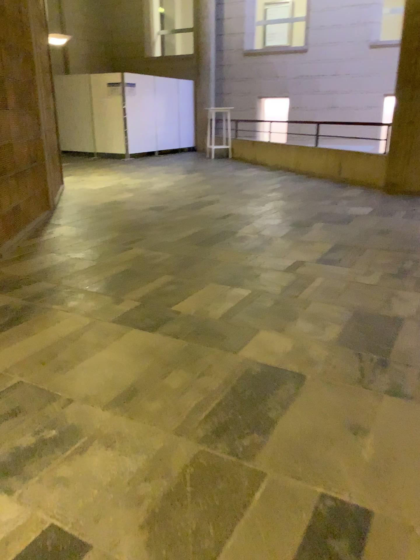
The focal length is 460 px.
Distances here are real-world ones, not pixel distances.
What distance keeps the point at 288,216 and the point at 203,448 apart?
11.8 feet

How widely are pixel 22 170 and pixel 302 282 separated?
8.67 feet

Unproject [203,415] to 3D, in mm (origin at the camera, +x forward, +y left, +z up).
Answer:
(1686, 21, -515)

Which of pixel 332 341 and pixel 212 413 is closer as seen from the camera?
pixel 212 413

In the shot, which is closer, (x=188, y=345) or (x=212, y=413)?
(x=212, y=413)

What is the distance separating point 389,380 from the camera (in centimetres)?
191

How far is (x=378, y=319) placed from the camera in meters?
2.46

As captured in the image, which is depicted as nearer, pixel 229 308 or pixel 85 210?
pixel 229 308

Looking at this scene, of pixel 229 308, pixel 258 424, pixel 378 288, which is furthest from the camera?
pixel 378 288

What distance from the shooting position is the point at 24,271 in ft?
10.6

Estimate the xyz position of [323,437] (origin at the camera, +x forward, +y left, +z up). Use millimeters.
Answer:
(1568, -387, -553)

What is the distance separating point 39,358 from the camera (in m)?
2.09

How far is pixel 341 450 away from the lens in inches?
59.3

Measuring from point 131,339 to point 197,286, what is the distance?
775 millimetres

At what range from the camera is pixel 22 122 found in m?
3.98

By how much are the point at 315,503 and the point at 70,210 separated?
430cm

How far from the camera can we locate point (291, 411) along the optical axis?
5.61 ft

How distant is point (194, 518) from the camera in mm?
1260

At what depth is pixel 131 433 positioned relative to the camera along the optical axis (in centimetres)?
160

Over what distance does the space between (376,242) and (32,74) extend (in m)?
3.24

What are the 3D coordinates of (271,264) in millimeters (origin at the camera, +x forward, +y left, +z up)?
(3354, -449, 66)

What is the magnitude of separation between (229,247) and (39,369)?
210 cm

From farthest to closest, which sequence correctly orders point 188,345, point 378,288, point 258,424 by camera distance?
point 378,288
point 188,345
point 258,424
